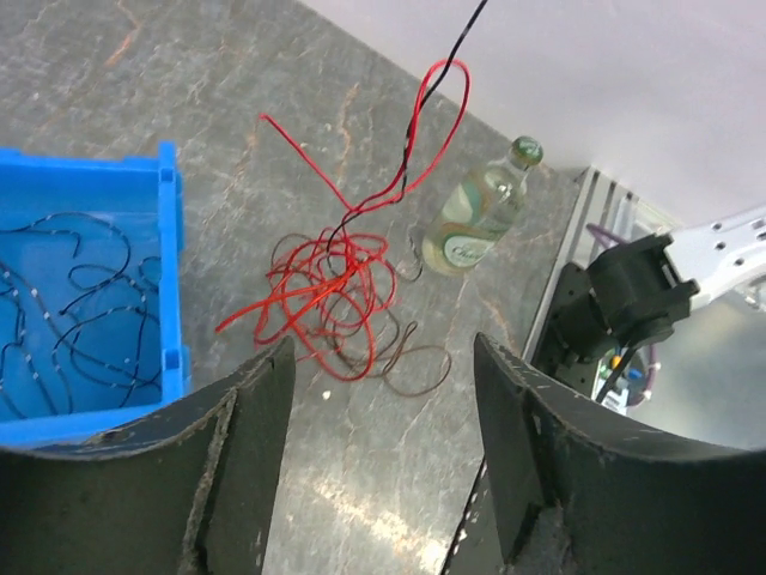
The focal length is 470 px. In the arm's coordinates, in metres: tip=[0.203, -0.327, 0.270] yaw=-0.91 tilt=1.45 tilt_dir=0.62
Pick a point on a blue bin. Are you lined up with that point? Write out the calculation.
Blue bin: at (93, 356)
Where the gripper would land if lowered straight down: (284, 489)
Offset right in the picture ~ -0.153 m
Offset up in the picture ~ 0.085 m
Picture right, in the arm's axes = (cos(yaw), sin(yaw)) = (cos(-0.91), sin(-0.91)) = (0.614, -0.790)
Picture up, in the arm's axes = (-sin(yaw), cos(yaw)) = (0.790, 0.614)
Move = offset right * picture right + offset up * picture up = -0.153 * (0.614, -0.790) + 0.085 * (0.790, 0.614) = (-0.027, 0.173) m
New position = tip + move = (0.203, -0.327) + (-0.027, 0.173) = (0.176, -0.154) m
Distance to move = sqrt((-0.027)**2 + 0.173**2) = 0.175 m
Lined up (within 0.02 m)? 0.175 >= 0.02, so no
